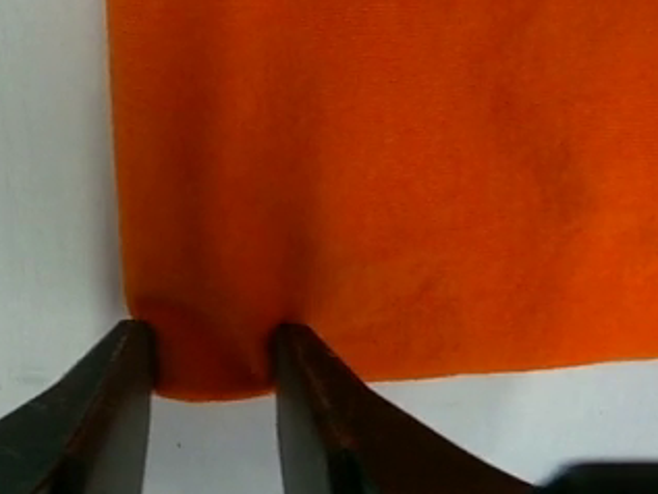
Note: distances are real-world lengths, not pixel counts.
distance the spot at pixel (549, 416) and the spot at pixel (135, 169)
~11.0 cm
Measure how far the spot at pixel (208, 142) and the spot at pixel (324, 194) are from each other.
Looks like 2.3 cm.
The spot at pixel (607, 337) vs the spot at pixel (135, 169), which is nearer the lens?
The nearer one is the spot at pixel (135, 169).
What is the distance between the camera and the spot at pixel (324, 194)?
The camera is 14.4 cm from the spot at pixel (324, 194).
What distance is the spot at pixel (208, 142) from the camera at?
Its depth is about 13.6 cm.
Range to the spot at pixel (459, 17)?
Depth: 13.6 cm.
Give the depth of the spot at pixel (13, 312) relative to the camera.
About 14.7 cm from the camera.
